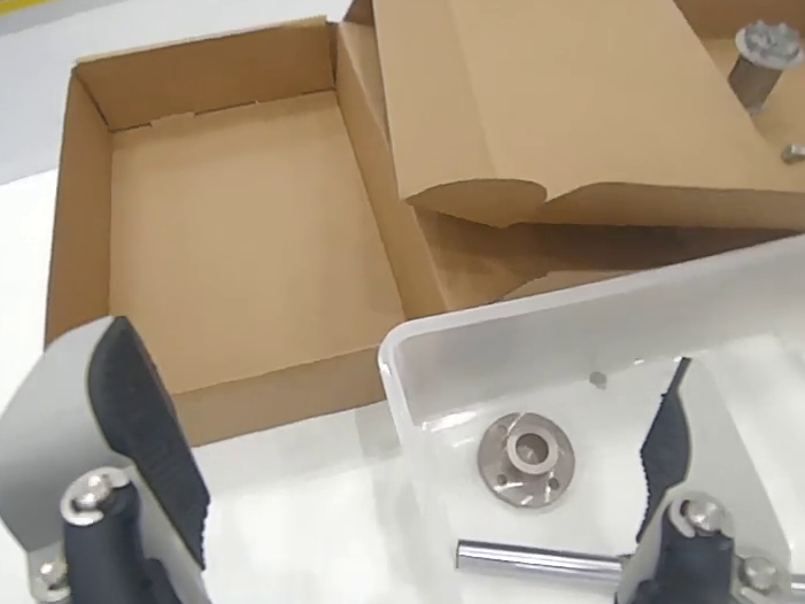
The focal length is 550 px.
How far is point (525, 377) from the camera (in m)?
0.334
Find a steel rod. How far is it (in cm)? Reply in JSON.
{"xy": [556, 563], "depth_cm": 28.9}
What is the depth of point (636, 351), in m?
0.345
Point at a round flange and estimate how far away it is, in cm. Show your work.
Pixel: (528, 457)
Endpoints: (475, 461), (574, 461)
Apparent span = 574 − 475 = 99 px
Physical span ≈ 5.6 cm
Distance = focal length × physical span / apparent span = 550 × 5.6 / 99 = 31.1 cm
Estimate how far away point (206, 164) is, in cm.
45.3
